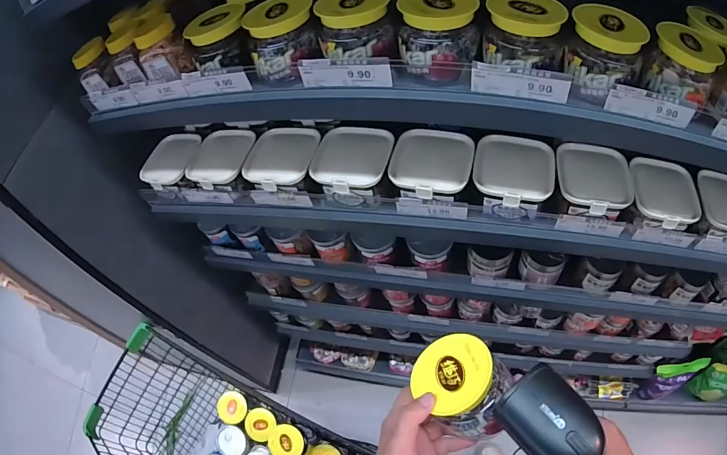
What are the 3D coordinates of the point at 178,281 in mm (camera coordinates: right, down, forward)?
(-450, 116, 942)

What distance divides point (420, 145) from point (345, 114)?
15.9cm

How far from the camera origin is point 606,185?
51.2cm

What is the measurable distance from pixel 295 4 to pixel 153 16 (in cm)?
21.8

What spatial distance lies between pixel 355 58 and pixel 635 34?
0.964 feet

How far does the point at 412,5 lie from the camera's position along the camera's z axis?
0.38 m

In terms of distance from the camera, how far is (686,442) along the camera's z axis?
3.604ft

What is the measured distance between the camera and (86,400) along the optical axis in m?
1.68

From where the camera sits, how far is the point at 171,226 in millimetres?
829

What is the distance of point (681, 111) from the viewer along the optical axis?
1.107ft

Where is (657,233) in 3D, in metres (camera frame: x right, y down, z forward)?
(0.421, -0.003, 0.500)

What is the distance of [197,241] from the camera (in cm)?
91.2

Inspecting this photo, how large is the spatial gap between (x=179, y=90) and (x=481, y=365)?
48.9 cm

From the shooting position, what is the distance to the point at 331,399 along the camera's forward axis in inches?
64.13

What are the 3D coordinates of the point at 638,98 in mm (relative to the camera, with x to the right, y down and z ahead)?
(270, -142, 347)

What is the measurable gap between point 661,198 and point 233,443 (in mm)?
1024

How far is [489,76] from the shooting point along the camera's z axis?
390mm

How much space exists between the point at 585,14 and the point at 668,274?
554mm
